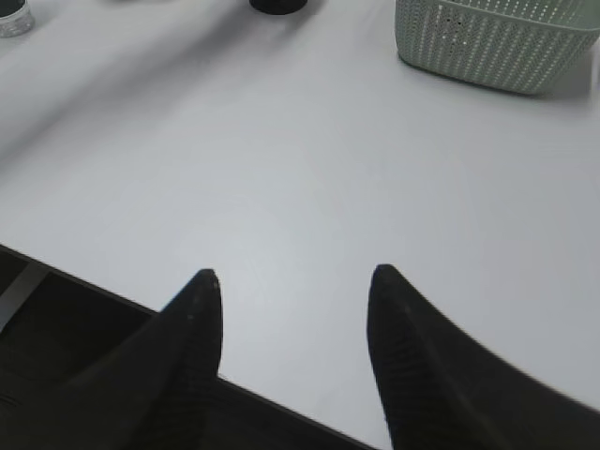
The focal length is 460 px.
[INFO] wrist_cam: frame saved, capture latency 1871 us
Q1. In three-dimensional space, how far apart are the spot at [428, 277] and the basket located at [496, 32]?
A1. Close to 238 mm.

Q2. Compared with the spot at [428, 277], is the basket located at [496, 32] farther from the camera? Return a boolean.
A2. true

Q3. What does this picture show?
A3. It shows a mostly empty white tabletop seen past two dark gripper fingers, with a few objects along the far edge of the view.

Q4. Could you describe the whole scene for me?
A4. A smooth white table fills most of the view, with its edge running diagonally above a dark area at the lower left. A pale grey-green woven-looking basket sits at the top right, a dark round object is partly visible at the top, and a small clear or silvery round item is in the top left corner. Two black gripper fingers reach in from the bottom.

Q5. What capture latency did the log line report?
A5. The log reported a capture latency of 1871 us.

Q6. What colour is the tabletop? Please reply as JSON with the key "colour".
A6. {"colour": "white"}

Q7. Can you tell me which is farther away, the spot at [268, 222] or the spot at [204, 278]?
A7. The spot at [268, 222], I'd say.

